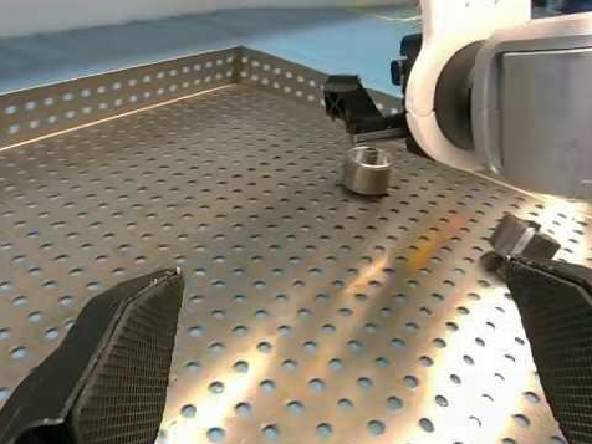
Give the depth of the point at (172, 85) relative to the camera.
18.0 inches

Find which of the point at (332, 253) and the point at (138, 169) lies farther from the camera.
the point at (138, 169)

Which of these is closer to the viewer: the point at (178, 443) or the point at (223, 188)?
the point at (178, 443)

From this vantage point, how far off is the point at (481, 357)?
9.4 inches

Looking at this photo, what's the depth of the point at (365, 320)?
9.8 inches

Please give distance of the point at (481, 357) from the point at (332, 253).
3.9 inches

